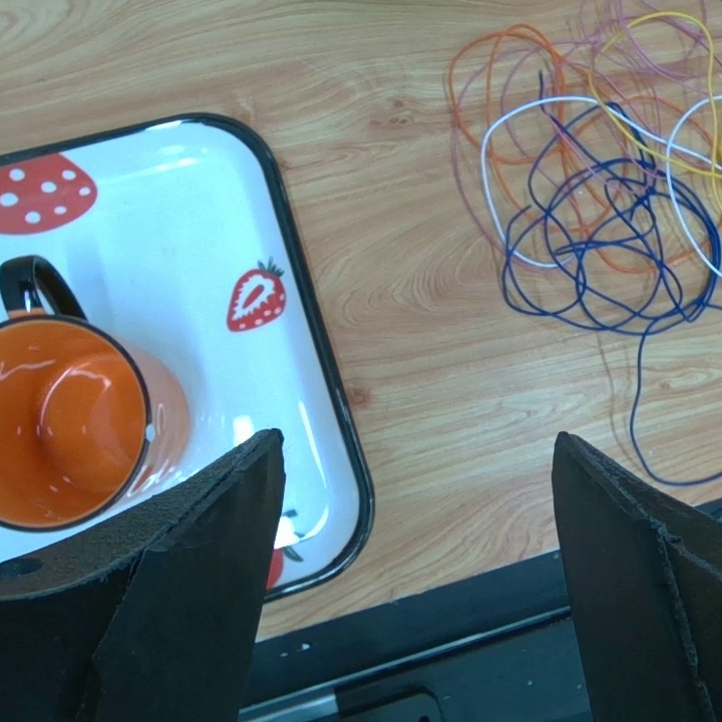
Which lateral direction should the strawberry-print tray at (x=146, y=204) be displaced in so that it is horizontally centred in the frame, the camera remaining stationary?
Right

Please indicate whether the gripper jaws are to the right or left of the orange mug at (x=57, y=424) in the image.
Right

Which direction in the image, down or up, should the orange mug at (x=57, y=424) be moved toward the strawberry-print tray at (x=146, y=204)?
Up

